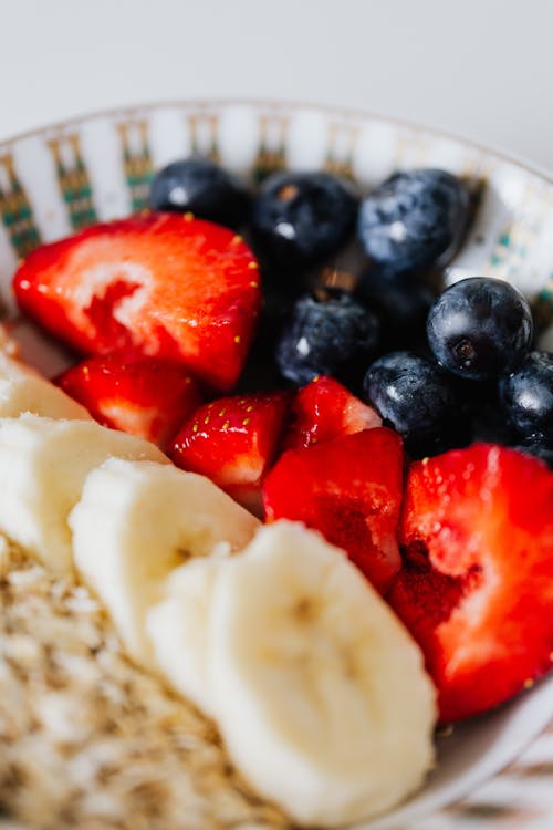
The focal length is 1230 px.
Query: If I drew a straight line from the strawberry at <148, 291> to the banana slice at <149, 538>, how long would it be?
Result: Approximately 48 millimeters
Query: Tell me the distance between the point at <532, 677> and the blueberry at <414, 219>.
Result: Approximately 70 millimeters
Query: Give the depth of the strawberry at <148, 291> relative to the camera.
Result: Approximately 184 millimeters
